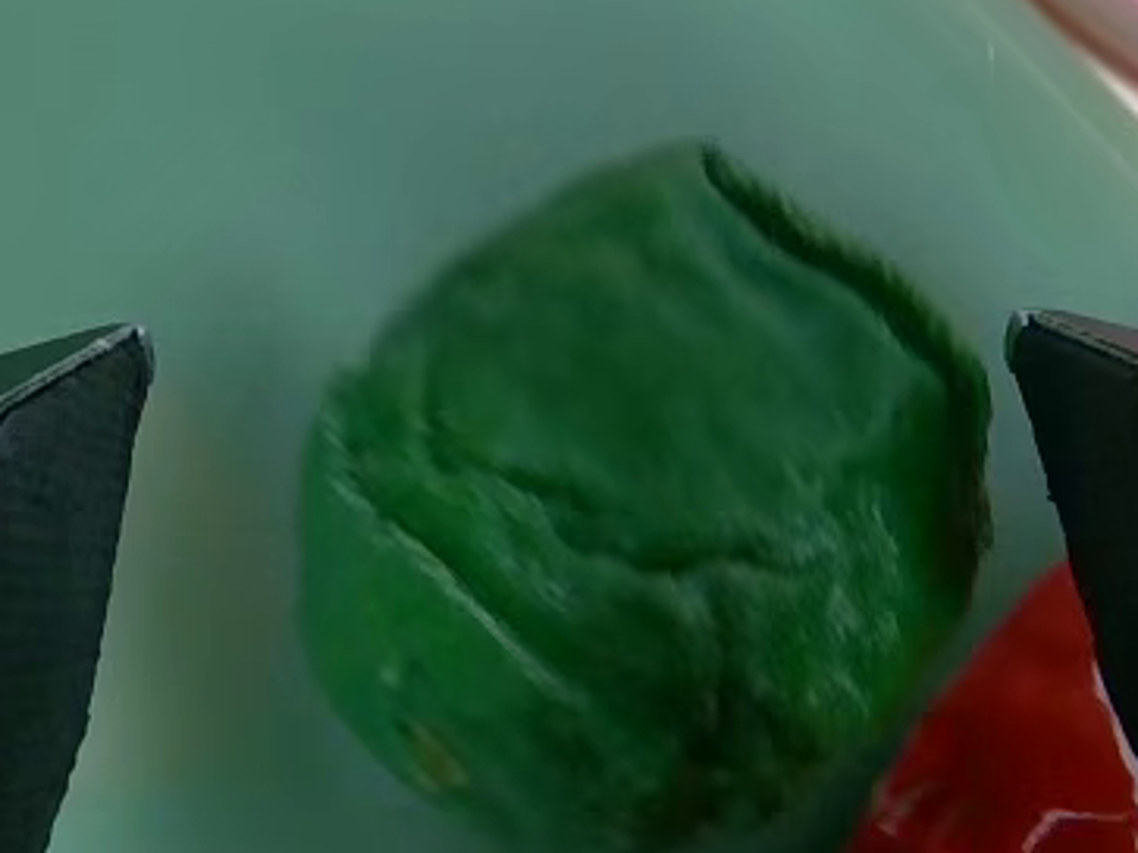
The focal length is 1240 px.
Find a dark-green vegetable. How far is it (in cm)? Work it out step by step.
Position in the image: (641, 478)
Opposite edges: (417, 294), (872, 748)
Size in pixels = sqrt((872 - 417)**2 + (748 - 294)**2) = 643 px
True size ~ 5.1 cm
Depth = focal length * true size / size in pixels = 1240 * 5.1 / 643 = 9.8 cm
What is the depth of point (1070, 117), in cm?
18.1
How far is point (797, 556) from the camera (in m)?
0.09
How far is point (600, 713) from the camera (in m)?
0.09
